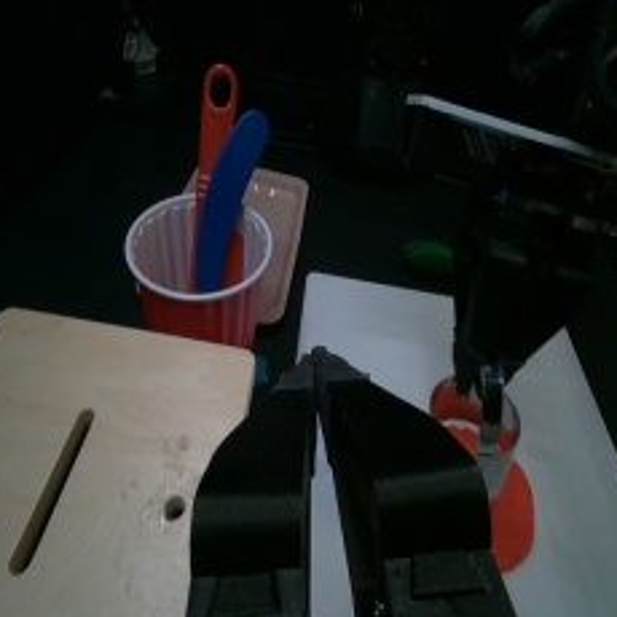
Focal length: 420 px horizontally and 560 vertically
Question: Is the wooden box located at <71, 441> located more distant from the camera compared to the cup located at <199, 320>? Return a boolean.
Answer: False

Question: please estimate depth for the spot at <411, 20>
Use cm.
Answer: 51.3 cm

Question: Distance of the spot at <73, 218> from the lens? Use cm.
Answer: 44.8 cm

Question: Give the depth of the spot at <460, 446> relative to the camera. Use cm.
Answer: 8.0 cm

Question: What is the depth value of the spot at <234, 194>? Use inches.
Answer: 11.6 in

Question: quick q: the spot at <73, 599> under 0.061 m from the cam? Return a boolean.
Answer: False

